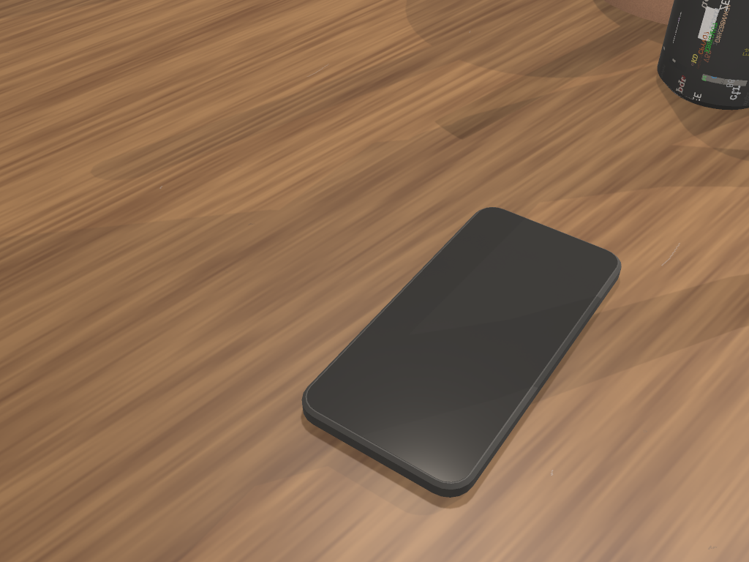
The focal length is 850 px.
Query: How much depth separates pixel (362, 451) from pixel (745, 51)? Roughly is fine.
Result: Pixel (745, 51) sits 15 centimeters further back.
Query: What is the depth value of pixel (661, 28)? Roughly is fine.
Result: It's about 58 centimeters away.
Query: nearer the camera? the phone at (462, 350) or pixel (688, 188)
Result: The phone at (462, 350) is the nearer one.
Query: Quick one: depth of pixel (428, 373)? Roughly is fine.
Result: Estimated at 34 centimeters.
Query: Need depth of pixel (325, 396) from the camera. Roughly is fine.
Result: Maybe 33 centimeters.
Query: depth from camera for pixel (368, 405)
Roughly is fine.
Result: Looks like 33 centimeters.
